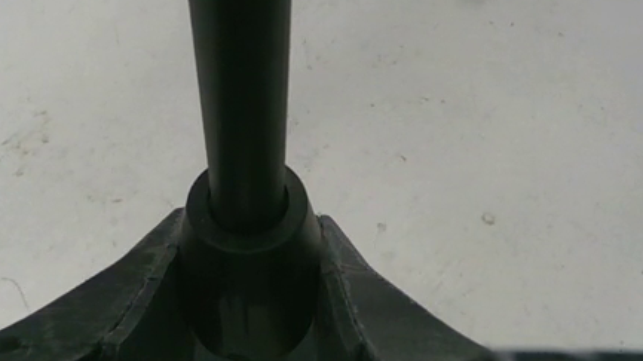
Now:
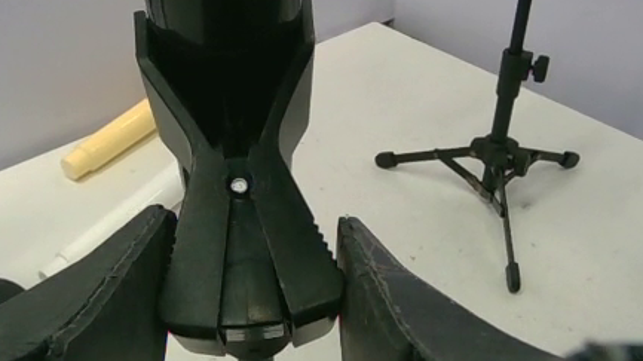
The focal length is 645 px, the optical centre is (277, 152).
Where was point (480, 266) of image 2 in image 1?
out of view
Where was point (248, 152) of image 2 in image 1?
moved
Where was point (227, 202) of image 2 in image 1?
moved
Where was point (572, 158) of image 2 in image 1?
out of view
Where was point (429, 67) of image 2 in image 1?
out of view
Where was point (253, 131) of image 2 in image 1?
moved
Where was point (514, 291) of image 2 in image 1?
out of view
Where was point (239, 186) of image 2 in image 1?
moved
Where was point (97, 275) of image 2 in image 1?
on the gripper
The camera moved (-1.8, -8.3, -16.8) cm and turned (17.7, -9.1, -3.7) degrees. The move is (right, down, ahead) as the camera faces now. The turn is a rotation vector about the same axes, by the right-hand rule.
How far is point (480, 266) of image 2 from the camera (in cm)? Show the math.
Match in image 1: out of view, so can't triangulate
Estimated depth ≈ 54.1 cm
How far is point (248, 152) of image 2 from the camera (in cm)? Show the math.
Match in image 1: it moved, so can't triangulate
Estimated depth ≈ 14.6 cm
